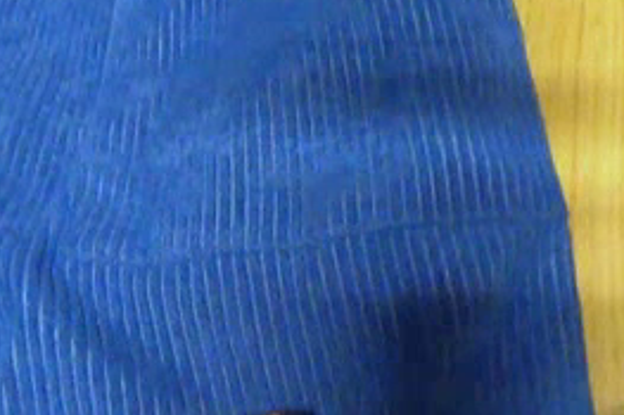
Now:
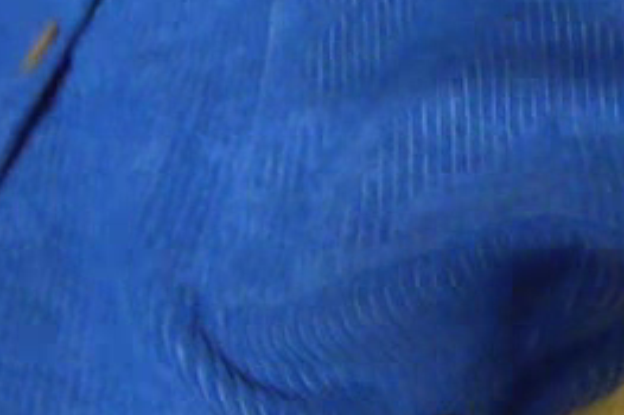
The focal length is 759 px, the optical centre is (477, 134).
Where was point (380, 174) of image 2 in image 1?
[210, 132]
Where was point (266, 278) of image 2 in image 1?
[118, 235]
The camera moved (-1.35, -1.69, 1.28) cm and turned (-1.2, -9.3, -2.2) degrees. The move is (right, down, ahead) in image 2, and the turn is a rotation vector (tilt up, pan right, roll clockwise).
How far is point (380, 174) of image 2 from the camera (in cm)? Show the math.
In image 1: (210, 132)
Lens distortion: too large to triangulate
Depth by eye ~ 17.7 cm
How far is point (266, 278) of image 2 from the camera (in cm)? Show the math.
In image 1: (118, 235)
Lens distortion: too large to triangulate
Depth by eye ~ 16.7 cm
